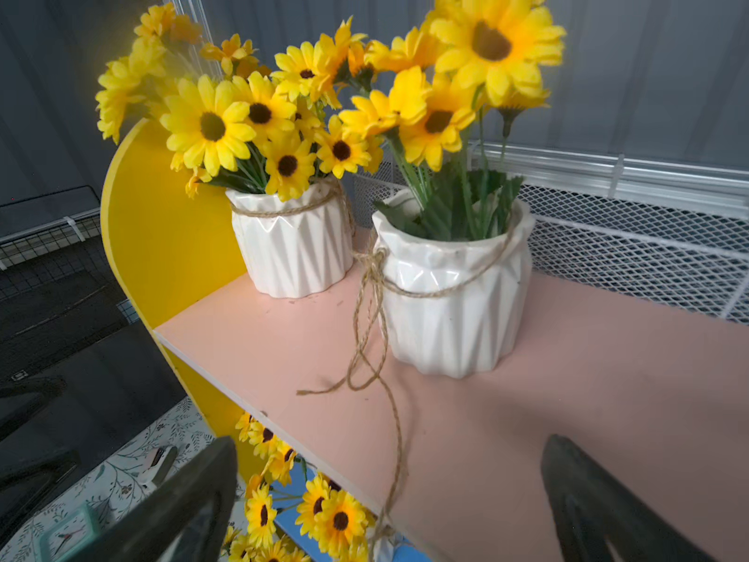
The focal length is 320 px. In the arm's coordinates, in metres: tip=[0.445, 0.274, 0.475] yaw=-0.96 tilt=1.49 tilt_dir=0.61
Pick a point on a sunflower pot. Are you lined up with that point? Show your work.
Sunflower pot: pixel (453, 332)
Spot straight below the gripper: (402, 544)
Error right in the picture ~ 0.029 m
Error up in the picture ~ 0.070 m
Picture right, in the arm's axes = (cos(yaw), sin(yaw)) = (cos(-0.96), sin(-0.96)) = (0.574, -0.819)
Picture up, in the arm's axes = (-sin(yaw), cos(yaw)) = (0.819, 0.574)
Move = error right * picture right + error up * picture up = 0.029 * (0.574, -0.819) + 0.070 * (0.819, 0.574) = (0.074, 0.016) m
Goal = tip + move = (0.445, 0.274) + (0.074, 0.016) = (0.519, 0.290) m
Distance to move = sqrt(0.074**2 + 0.016**2) = 0.076 m
Lined up (within 0.02 m)? 0.076 >= 0.02, so no
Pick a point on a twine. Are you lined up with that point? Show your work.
Twine: pixel (372, 258)
Spot straight below the gripper: (402, 544)
Error right in the picture ~ -0.012 m
Error up in the picture ~ 0.087 m
Picture right, in the arm's axes = (cos(yaw), sin(yaw)) = (cos(-0.96), sin(-0.96)) = (0.574, -0.819)
Picture up, in the arm's axes = (-sin(yaw), cos(yaw)) = (0.819, 0.574)
Move = error right * picture right + error up * picture up = -0.012 * (0.574, -0.819) + 0.087 * (0.819, 0.574) = (0.064, 0.060) m
Goal = tip + move = (0.445, 0.274) + (0.064, 0.060) = (0.509, 0.334) m
Distance to move = sqrt(0.064**2 + 0.060**2) = 0.088 m
Lined up (within 0.02 m)? 0.088 >= 0.02, so no
